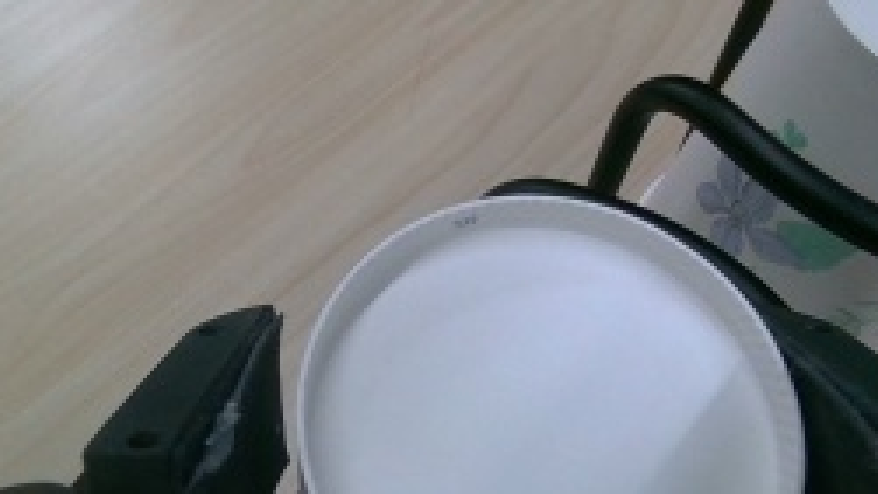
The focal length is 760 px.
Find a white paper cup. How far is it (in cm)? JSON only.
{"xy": [550, 422], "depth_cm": 7.8}
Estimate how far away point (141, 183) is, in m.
0.265
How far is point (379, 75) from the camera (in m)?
0.294
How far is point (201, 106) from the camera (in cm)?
28.3
